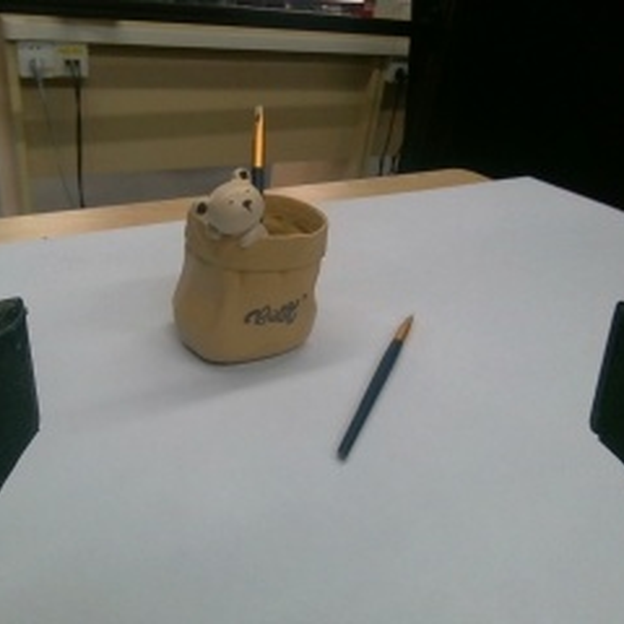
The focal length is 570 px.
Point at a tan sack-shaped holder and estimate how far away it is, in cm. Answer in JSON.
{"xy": [248, 295], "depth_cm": 29.3}
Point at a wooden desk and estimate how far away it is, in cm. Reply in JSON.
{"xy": [198, 89], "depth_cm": 164.8}
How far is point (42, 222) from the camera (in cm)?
51.0
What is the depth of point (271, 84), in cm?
173.5
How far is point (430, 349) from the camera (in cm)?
35.1
